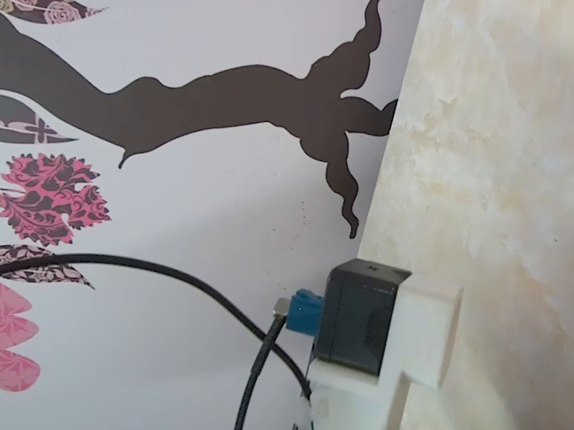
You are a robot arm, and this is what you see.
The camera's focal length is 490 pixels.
Distance of point [347, 48] from the lens?
Answer:
45.3 centimeters.
Distance of point [273, 209] from the lens?
Answer:
52.3 centimeters.
Distance of point [179, 91] from the lens?
Answer:
45.8 centimeters.
Distance of point [337, 288] from the lens?
Answer:
16.7 centimeters.
Distance of point [388, 286] from the lens?
Answer:
15.8 centimeters.
Distance of point [326, 264] from the lens?
Answer:
56.5 centimeters.
